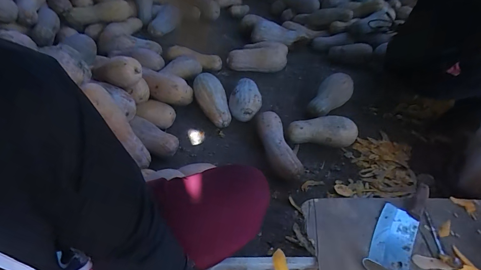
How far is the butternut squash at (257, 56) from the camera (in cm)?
163.6
